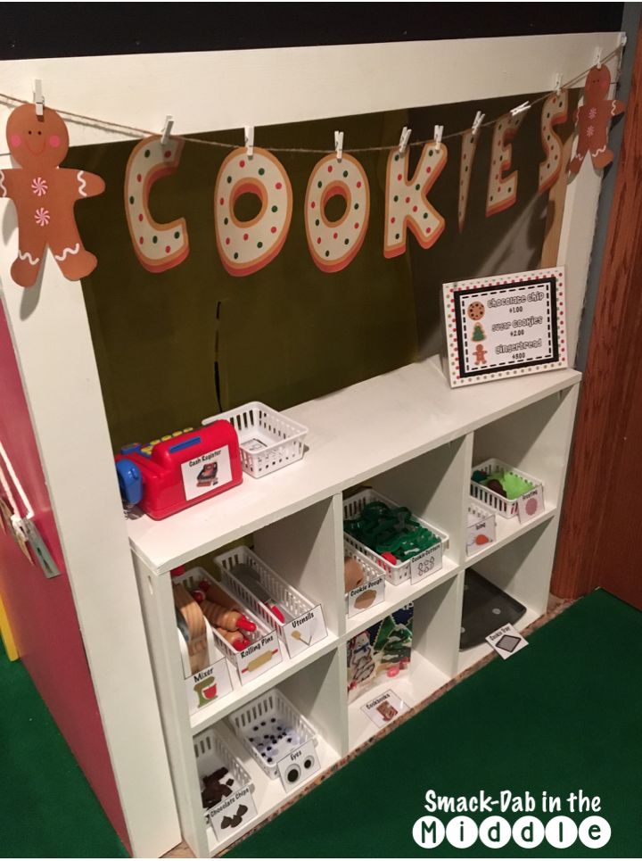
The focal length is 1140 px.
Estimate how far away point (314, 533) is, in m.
1.90
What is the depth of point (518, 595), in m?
2.43
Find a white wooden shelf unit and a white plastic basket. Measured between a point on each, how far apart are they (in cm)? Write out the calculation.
White wooden shelf unit: pixel (314, 550), depth ≈ 192.1 cm
White plastic basket: pixel (247, 612), depth ≈ 196.8 cm
Offset in the image plane ≈ 16.2 cm
Depth offset = 196.8 - 192.1 = 4.7 cm
Total distance = √(offset in the image plane² + depth offset²) = √(16.2² + 4.7²) = 16.9 cm
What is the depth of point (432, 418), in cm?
199.7
